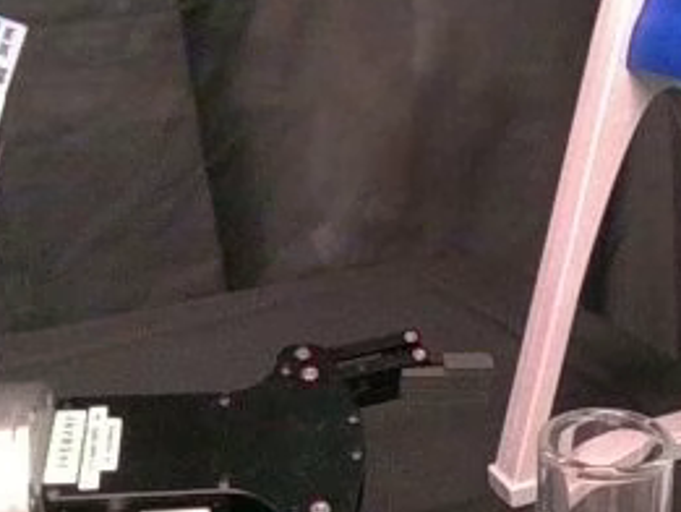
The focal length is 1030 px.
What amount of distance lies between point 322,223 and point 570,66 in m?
0.225

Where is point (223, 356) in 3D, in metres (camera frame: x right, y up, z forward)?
(-0.073, -0.065, 0.670)

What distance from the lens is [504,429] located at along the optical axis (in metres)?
0.514

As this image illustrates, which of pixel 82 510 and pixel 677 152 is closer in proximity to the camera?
pixel 82 510

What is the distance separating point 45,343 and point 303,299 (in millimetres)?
173

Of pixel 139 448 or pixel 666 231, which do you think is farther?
pixel 666 231

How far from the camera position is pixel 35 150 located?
701 mm

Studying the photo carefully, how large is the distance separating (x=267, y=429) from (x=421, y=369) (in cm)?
6.8

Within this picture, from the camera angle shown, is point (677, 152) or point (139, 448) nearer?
point (139, 448)

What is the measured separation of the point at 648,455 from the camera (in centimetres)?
12.8

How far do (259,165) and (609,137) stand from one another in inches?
14.06

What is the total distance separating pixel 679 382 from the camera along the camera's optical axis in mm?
609

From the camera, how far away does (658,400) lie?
1.917 ft

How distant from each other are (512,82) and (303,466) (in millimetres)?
522

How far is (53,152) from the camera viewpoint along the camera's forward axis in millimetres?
705

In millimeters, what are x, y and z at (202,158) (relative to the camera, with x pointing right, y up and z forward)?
(-92, 66, 739)

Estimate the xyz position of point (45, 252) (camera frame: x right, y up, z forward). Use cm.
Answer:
(-19.2, 0.1, 72.3)

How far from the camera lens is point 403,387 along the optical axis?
38.2 cm

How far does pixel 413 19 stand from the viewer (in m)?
0.761

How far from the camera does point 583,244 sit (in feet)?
1.545

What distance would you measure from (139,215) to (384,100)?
194 millimetres
